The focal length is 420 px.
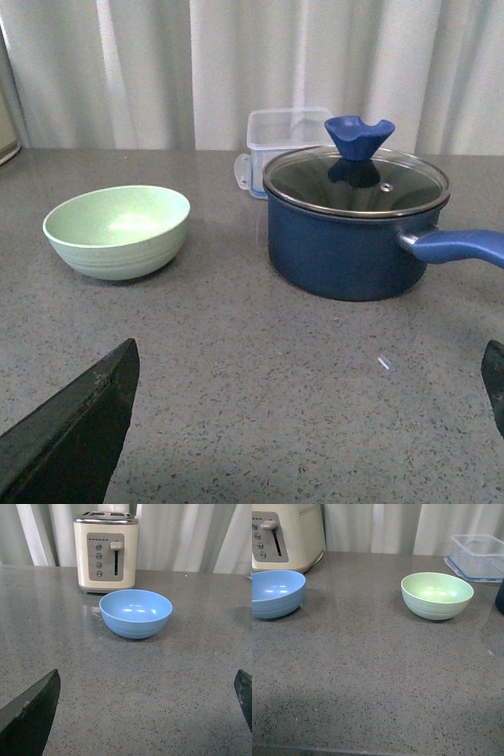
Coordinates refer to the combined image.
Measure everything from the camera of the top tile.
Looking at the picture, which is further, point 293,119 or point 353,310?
point 293,119

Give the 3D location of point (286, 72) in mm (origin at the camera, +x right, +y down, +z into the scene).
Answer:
(59, -299, 694)

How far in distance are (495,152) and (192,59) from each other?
0.547 metres

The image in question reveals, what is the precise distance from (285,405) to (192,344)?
0.297 feet

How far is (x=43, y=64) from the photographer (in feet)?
2.278

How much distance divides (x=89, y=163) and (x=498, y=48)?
68.0 centimetres

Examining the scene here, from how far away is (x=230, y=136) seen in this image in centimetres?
74.8

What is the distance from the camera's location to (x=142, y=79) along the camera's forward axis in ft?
2.297

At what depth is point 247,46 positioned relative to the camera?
677 mm

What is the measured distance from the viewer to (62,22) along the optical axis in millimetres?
675

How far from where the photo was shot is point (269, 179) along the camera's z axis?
14.70 inches

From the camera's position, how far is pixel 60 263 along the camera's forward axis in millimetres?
431

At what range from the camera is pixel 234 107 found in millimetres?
720

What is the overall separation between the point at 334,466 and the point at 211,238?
0.286 metres

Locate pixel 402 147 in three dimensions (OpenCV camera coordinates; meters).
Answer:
(0.269, -0.186, 0.735)

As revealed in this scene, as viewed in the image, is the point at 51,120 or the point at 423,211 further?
the point at 51,120
